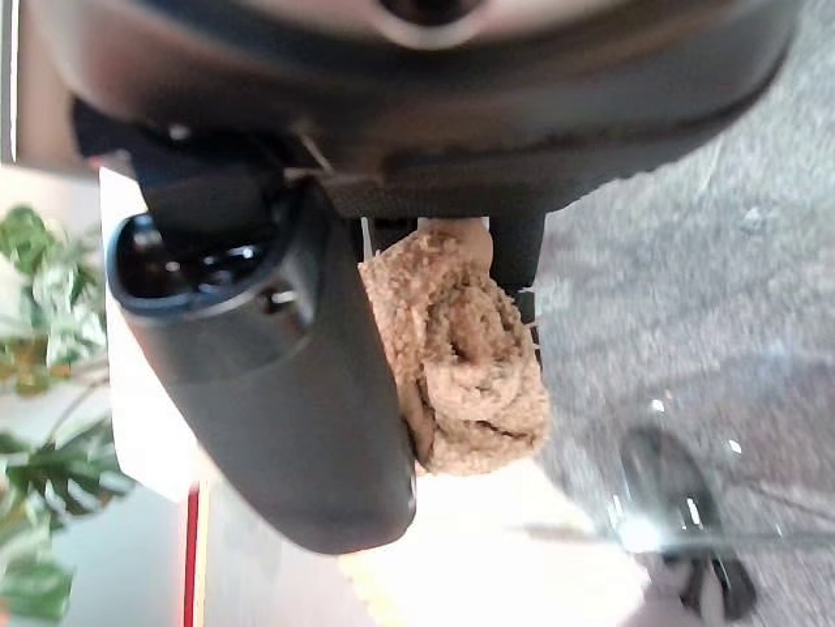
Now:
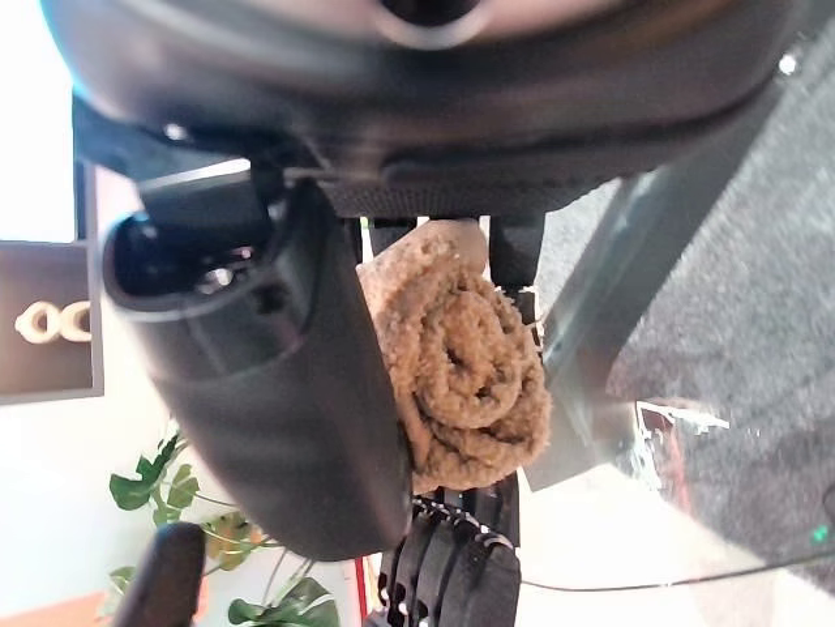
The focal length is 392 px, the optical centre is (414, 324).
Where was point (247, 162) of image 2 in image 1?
moved
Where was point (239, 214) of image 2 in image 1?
on the gripper
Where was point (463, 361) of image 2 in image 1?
moved
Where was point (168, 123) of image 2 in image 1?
on the gripper
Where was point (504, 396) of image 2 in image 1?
moved
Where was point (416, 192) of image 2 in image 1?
on the gripper
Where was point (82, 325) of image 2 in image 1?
out of view
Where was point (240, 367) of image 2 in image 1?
on the gripper
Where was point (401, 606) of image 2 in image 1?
out of view
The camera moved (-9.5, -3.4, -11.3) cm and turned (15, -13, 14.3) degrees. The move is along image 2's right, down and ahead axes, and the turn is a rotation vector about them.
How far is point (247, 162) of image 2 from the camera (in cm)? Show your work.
Same point in image 1: it moved, so can't triangulate
Depth ~ 5.4 cm
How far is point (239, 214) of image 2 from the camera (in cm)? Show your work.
Same point in image 1: it moves with the camera, so can't triangulate
Depth ~ 5.8 cm
